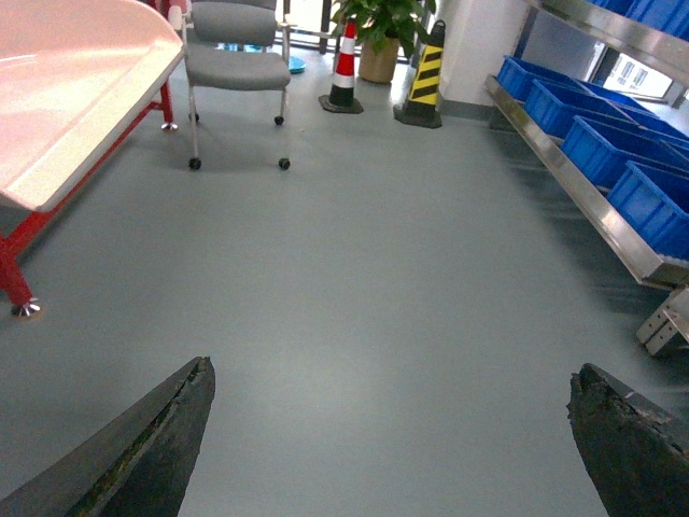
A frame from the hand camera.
Q1. Not the pixel distance, the real one: how far is point (614, 138) from the yellow-black bollard at (425, 70)? A rough figure will do.
A1. It comes to 131 centimeters.

Q2. Not the pixel distance, the real one: how far is point (132, 80) from point (17, 155)? A rough figure will do.
A2. It comes to 10 centimeters.

Q3. Not the pixel distance, the real one: how far is point (110, 435) from point (196, 423)? A rough figure will do.
A3. It comes to 2 centimeters.

Q4. Not the pixel distance, the real one: how far is point (619, 239) from point (188, 156)? A rough figure will do.
A4. It comes to 200 centimeters.

Q5. Does point (132, 80) appear closer to the camera than the yellow-black bollard at (425, 70) in this picture? Answer yes or no.
A5. yes

Q6. point (196, 423) or point (614, 138) nearer to camera
A6. The closer one is point (196, 423).

Q7. Which one is more distant from the lens: point (619, 239) or point (188, 156)?
A7. It would be point (188, 156).

Q8. What's the camera's distance to point (110, 435)? A rough figure will do.
A8. 7 centimeters.

